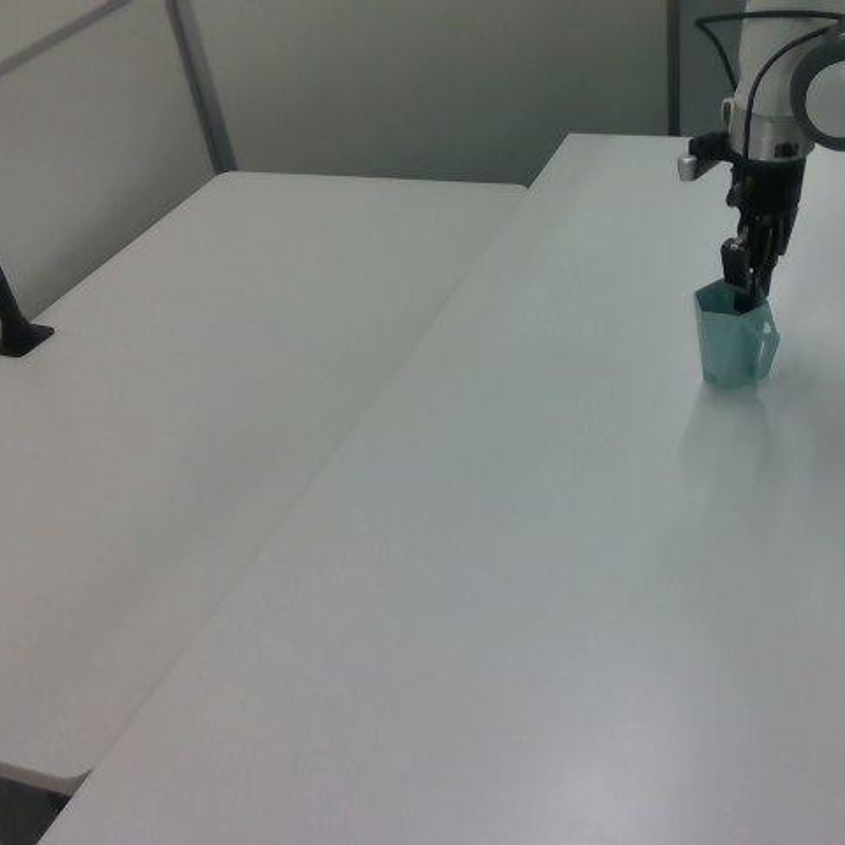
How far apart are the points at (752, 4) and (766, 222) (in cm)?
23.1
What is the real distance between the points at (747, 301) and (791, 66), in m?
0.27
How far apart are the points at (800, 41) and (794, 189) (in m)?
0.16
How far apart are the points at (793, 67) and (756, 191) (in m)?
0.14
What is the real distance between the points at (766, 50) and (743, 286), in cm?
26.5
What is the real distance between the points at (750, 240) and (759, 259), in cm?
2.7
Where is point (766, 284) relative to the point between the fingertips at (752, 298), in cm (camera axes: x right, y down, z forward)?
1.7, -1.7, 0.2
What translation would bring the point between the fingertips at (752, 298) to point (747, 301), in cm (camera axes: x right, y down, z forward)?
-1.2, 0.7, -2.8
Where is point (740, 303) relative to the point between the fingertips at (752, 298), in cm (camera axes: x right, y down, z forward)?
-2.0, 0.9, -2.5
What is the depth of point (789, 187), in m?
1.12
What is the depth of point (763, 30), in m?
1.03
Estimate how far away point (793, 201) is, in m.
1.14
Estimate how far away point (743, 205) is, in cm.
114.4
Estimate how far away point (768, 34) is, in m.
1.03
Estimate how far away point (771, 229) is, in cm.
116.1
